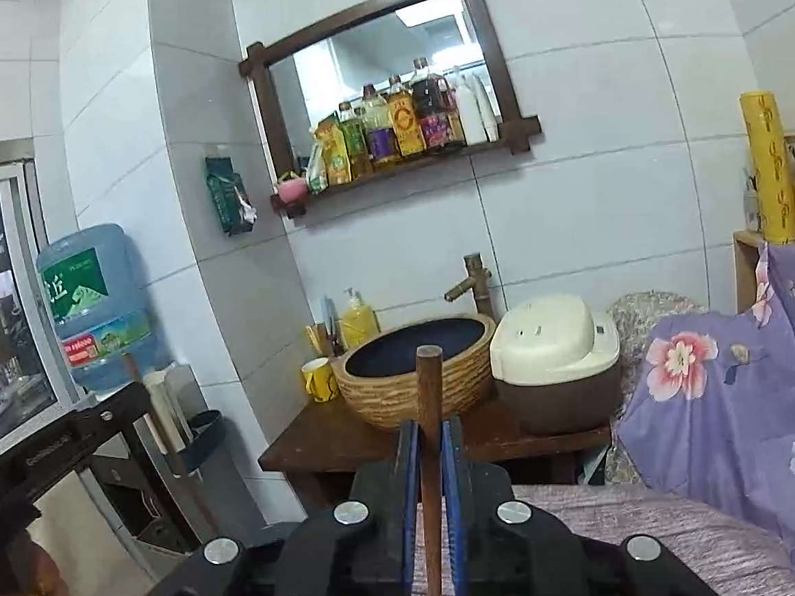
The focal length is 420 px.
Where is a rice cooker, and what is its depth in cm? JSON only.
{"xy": [551, 353], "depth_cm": 65.5}
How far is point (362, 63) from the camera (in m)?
1.01
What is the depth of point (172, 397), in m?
0.78
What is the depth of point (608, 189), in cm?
98.1
